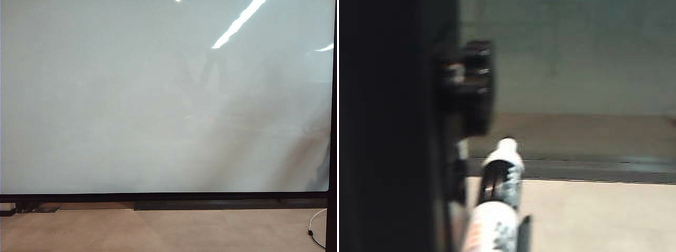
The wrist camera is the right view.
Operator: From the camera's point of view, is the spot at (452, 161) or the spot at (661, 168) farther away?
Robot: the spot at (661, 168)
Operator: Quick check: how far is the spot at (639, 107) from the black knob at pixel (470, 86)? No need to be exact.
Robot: ~1.8 m
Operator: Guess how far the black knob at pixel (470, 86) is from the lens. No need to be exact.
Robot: ~0.1 m
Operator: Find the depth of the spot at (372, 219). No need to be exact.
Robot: ~0.1 m
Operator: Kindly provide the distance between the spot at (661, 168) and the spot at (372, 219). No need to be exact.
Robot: ~1.9 m
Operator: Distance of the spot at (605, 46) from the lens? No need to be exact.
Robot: ~1.7 m
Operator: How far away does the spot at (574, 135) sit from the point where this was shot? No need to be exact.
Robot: ~1.9 m
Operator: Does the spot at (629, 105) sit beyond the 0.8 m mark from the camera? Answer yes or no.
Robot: yes
